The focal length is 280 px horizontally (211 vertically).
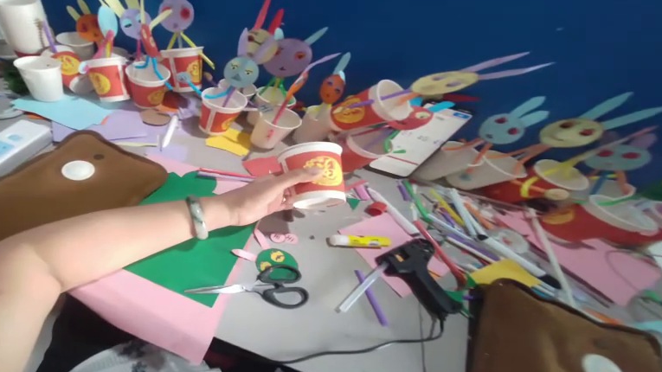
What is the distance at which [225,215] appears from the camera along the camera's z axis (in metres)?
0.292

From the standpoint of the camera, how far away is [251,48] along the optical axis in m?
0.397

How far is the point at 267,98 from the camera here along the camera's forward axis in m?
0.488

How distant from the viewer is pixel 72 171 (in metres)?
0.238

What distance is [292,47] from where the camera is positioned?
41.5 cm

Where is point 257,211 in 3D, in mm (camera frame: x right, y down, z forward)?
(-76, 39, 320)

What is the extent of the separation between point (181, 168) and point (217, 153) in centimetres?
8.2

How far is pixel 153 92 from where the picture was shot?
395 mm

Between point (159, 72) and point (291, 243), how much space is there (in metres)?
0.409

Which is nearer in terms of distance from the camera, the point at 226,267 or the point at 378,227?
the point at 226,267

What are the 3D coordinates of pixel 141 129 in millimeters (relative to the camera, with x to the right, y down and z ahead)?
(-291, -130, 385)

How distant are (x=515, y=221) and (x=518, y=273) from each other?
0.497 feet

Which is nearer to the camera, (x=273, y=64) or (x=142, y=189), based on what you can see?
(x=142, y=189)

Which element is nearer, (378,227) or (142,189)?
(142,189)

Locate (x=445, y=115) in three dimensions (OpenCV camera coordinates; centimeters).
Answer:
(15.3, -14.1, 55.3)

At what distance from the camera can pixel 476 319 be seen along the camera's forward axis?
460mm

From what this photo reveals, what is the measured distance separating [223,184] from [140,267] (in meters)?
0.195

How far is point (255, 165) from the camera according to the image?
1.524ft

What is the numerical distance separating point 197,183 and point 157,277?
182 millimetres

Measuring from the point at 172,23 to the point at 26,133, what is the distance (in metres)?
0.318

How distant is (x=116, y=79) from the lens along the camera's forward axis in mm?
352
